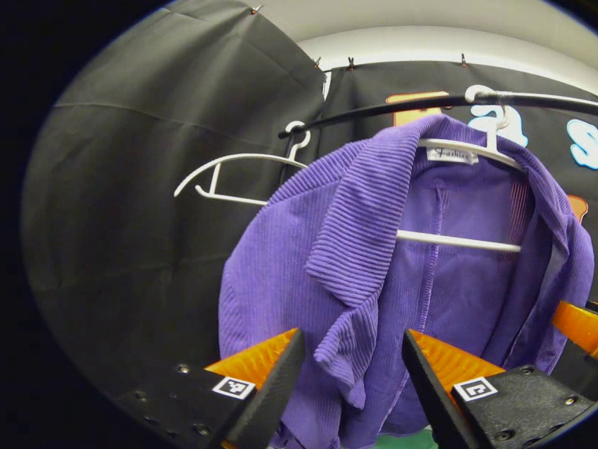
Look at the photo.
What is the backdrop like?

It is black sheeting held up by clips, with a pale wall above it.

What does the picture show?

A purple corduroy jacket hangs on a white hanger from a dark rail, with gripper jaws in front of it.

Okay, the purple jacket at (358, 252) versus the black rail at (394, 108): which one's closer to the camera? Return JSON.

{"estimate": "purple jacket"}

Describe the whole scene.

A purple ribbed jacket hangs open on a white hanger, and an empty white hanger is beside it on the same dark rail. Black sheeting with some colourful decorations covers the wall behind. Two black and orange gripper jaws with square printed markers reach in from the bottom.

